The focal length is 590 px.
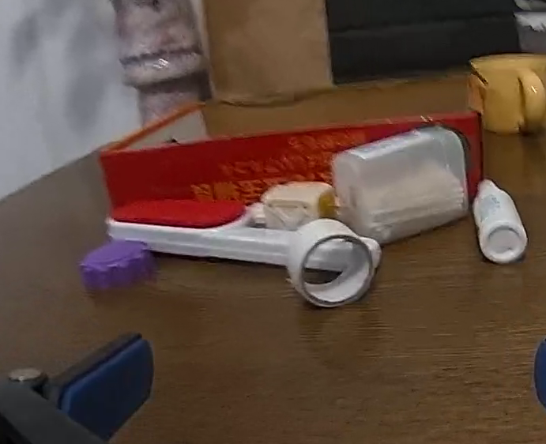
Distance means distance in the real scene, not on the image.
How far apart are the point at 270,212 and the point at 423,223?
0.349ft

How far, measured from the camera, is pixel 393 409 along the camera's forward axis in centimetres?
23.5

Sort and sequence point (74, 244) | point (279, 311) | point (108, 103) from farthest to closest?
1. point (108, 103)
2. point (74, 244)
3. point (279, 311)

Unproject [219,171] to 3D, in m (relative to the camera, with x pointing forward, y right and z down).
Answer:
(0.479, -0.044, -0.041)

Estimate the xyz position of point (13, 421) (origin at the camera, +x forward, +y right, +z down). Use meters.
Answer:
(0.077, -0.039, 0.029)

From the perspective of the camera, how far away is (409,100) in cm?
63.7

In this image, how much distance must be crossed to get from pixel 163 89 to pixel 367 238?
589 millimetres

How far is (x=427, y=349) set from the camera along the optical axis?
10.72 inches

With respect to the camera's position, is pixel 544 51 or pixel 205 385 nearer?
pixel 205 385

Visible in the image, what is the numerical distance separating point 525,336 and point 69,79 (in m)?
1.01

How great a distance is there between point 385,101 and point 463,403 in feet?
1.54

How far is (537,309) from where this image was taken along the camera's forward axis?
0.28 m

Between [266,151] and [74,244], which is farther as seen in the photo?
[74,244]

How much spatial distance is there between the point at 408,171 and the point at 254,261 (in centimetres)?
12.2

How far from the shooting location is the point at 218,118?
708mm

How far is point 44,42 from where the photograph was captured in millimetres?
1052

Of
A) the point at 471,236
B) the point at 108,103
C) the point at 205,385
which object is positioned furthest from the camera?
the point at 108,103

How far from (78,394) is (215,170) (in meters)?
0.39

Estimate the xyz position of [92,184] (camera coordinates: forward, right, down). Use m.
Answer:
(0.732, -0.233, -0.046)

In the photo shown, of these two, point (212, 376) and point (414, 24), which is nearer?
point (212, 376)

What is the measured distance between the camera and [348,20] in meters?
0.76

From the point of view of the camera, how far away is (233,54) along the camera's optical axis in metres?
0.88

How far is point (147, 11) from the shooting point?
833mm
